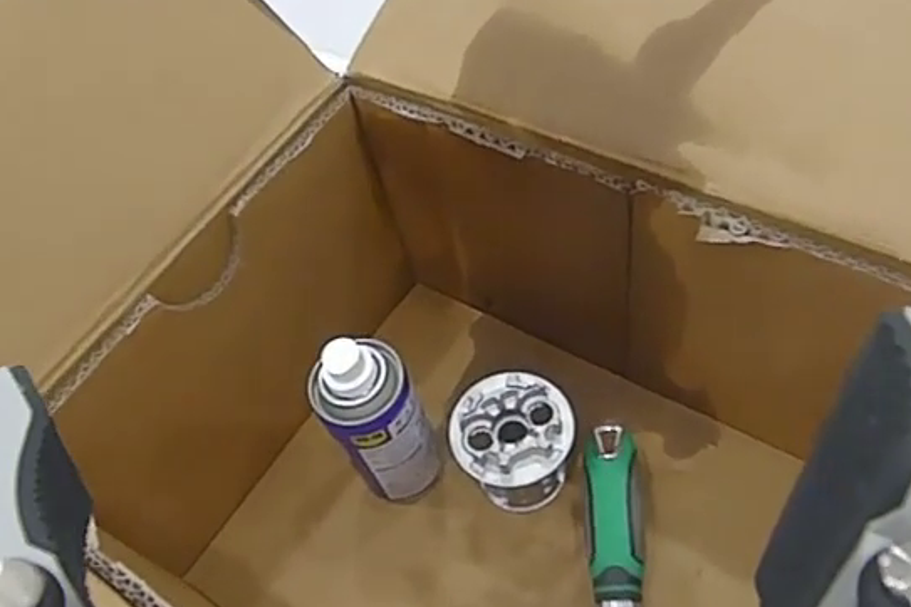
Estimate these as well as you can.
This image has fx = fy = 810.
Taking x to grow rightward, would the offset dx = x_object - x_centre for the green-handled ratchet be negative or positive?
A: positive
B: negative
A
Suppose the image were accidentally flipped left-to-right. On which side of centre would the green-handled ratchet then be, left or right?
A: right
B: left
B
